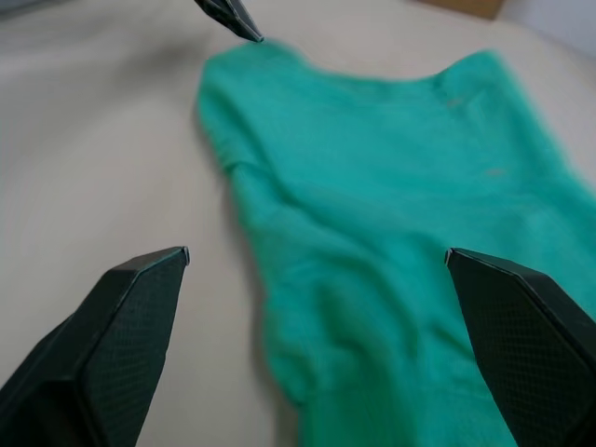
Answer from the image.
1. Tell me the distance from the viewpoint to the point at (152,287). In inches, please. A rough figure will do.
3in
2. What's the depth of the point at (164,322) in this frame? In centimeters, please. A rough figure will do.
8cm
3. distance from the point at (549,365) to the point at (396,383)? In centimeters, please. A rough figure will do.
9cm
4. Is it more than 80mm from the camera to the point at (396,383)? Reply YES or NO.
YES
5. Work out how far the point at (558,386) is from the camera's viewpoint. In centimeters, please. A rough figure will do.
6cm
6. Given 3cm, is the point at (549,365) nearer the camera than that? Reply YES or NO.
NO
